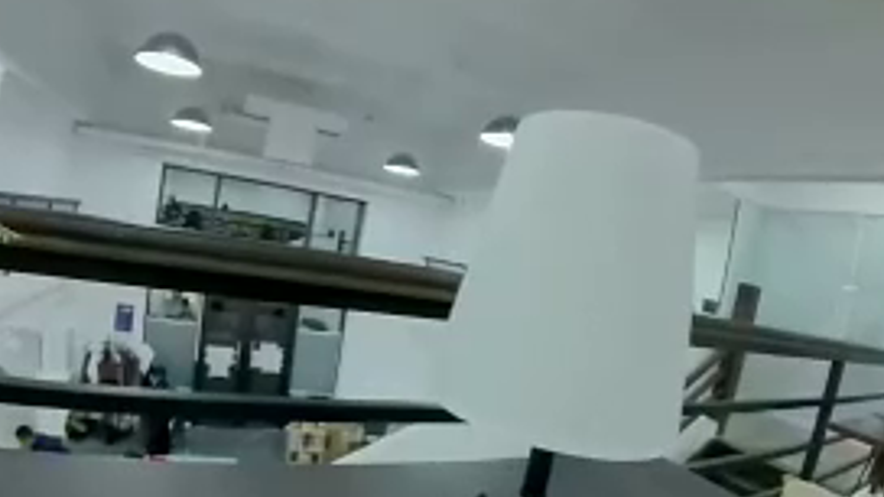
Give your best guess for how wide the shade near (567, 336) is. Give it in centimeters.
approx. 12 centimeters
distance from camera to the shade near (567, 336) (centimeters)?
approx. 23 centimeters
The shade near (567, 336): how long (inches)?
approx. 7 inches
